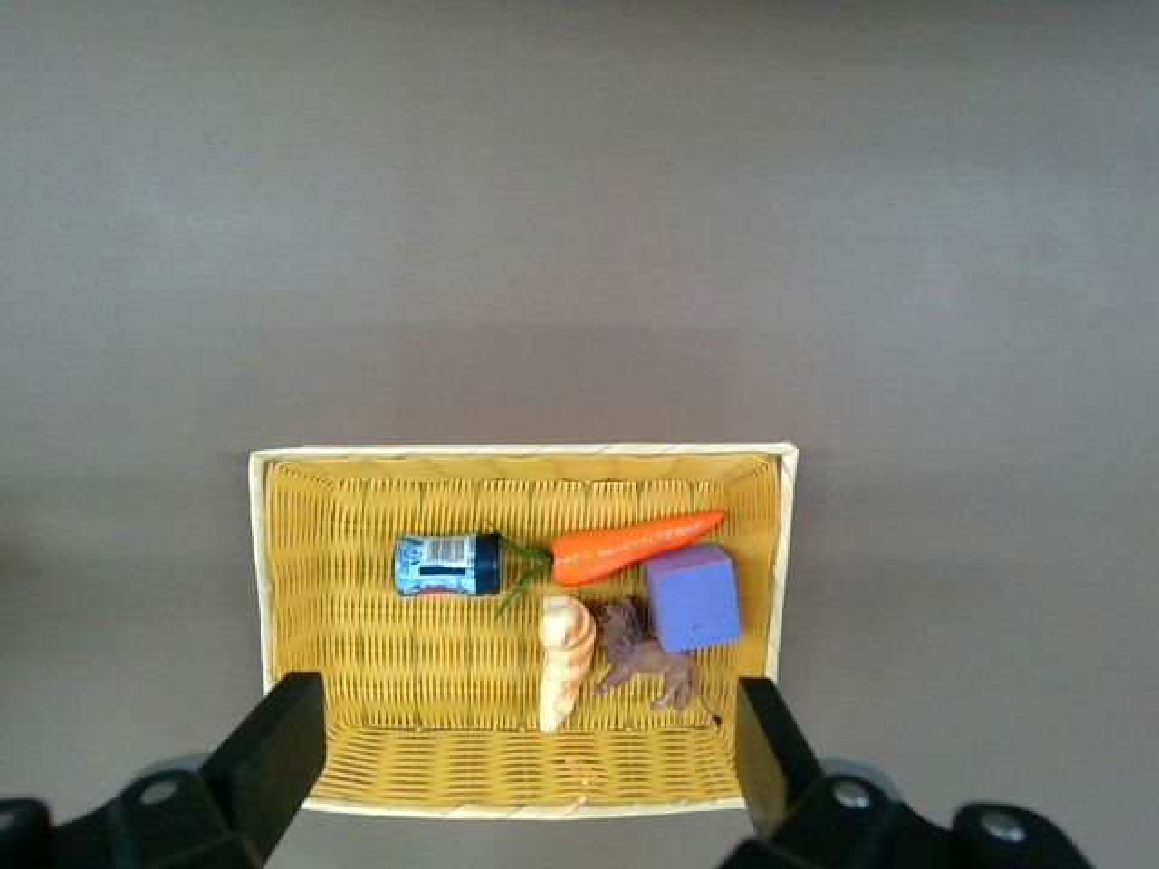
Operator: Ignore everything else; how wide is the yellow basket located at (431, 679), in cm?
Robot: 38.2 centimeters
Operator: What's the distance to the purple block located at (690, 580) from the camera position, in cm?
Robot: 51.4 centimeters
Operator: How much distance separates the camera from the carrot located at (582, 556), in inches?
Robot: 21.1 inches
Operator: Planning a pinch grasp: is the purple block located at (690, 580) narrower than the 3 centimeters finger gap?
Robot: no
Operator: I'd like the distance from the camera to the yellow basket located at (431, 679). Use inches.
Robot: 22.8 inches
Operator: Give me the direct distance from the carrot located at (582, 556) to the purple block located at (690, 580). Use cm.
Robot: 8.4 centimeters
